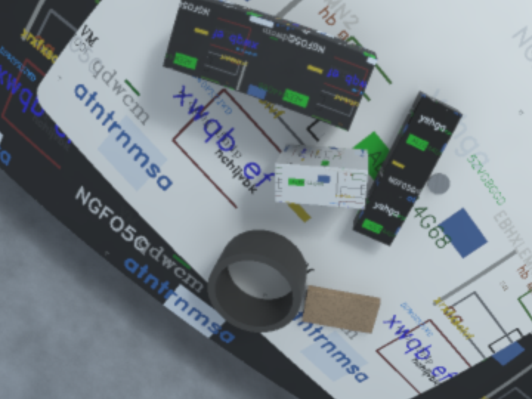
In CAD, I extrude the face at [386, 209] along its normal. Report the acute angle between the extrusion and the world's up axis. 0°
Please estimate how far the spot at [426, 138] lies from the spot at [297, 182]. 11.4cm
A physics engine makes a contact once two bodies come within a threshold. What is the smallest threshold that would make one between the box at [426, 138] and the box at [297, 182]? 0.6cm
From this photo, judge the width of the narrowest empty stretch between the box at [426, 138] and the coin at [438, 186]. 0.7cm
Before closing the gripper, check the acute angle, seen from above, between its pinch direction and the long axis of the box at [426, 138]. 69°
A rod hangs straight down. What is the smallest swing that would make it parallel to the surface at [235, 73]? 90°
